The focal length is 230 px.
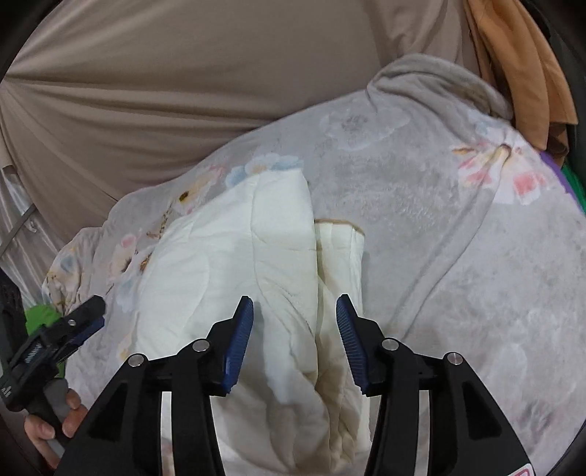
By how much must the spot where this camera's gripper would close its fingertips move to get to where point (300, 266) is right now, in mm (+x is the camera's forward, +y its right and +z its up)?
(25, 3, 22)

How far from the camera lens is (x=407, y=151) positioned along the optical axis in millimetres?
332

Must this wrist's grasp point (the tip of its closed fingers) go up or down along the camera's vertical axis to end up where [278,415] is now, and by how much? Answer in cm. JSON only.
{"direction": "down", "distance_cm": 5.4}

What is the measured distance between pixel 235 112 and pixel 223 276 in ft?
1.686

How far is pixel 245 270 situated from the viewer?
15.6 cm

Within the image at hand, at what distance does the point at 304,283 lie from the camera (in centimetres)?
14.7

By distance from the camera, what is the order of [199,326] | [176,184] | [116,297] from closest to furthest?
[199,326] < [116,297] < [176,184]

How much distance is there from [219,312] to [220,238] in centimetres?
6.7

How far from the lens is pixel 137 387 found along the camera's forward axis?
4.8cm

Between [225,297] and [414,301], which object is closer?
[225,297]

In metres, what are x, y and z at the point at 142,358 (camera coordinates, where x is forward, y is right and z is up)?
(0.061, -0.055, -0.041)

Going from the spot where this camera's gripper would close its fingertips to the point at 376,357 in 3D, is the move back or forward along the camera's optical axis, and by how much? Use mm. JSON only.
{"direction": "back", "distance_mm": 58}

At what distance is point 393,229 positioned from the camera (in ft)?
0.858

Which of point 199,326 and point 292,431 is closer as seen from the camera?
point 292,431

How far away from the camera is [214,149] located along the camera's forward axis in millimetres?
587

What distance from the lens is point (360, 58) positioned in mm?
402

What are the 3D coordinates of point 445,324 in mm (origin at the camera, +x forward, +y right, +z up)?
(165, 140, -74)

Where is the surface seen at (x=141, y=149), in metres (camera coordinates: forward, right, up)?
(0.516, -0.456, 0.286)

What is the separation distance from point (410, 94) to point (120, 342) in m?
0.787

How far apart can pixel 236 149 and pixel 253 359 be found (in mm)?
526

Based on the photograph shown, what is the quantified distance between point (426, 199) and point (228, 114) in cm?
51.1

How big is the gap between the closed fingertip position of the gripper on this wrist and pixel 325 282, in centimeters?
4.8

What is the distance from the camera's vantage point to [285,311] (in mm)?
132

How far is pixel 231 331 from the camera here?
87 mm

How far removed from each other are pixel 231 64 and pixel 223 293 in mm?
520

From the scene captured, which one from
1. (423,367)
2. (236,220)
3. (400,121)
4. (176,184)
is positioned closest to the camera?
(423,367)

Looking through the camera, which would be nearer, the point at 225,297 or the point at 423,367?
the point at 423,367
